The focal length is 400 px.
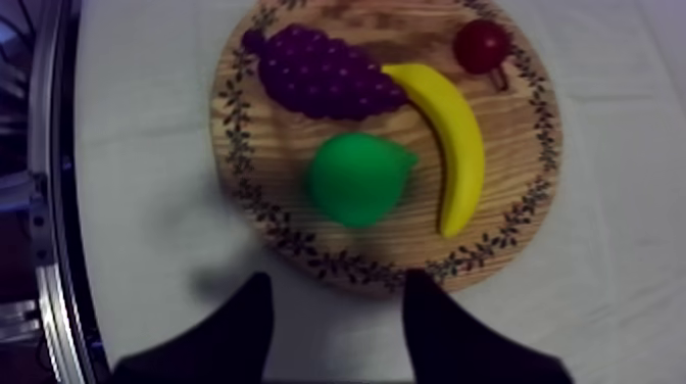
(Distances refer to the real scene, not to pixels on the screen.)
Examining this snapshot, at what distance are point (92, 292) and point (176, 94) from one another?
0.17 metres

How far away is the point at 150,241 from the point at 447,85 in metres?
0.25

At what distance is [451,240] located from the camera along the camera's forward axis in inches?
11.61

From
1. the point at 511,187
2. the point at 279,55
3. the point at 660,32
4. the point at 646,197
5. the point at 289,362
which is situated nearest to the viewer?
the point at 279,55

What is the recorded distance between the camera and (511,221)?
30.3 cm

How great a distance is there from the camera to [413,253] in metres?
0.29

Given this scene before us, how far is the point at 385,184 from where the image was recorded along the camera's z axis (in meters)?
0.25

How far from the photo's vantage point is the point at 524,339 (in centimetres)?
30.6

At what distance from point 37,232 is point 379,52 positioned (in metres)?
0.33

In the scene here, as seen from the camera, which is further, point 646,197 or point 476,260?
point 646,197

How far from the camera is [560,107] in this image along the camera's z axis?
1.106 ft

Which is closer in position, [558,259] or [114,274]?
[114,274]

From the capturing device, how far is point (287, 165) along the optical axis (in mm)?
287

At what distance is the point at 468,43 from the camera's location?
0.30 m

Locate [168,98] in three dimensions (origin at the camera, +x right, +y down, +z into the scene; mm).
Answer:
(-148, -76, 285)

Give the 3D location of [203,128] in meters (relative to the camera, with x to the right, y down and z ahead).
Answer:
(-0.116, -0.050, 0.287)

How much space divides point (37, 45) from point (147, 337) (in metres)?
0.29

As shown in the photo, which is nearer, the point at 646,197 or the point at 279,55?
the point at 279,55

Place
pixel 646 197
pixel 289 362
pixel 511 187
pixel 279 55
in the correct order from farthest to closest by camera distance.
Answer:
pixel 646 197
pixel 511 187
pixel 289 362
pixel 279 55

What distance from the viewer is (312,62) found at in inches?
10.07

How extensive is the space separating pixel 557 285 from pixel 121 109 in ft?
1.32

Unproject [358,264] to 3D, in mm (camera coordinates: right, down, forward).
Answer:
(3, 50, 281)

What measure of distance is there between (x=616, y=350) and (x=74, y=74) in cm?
58.4
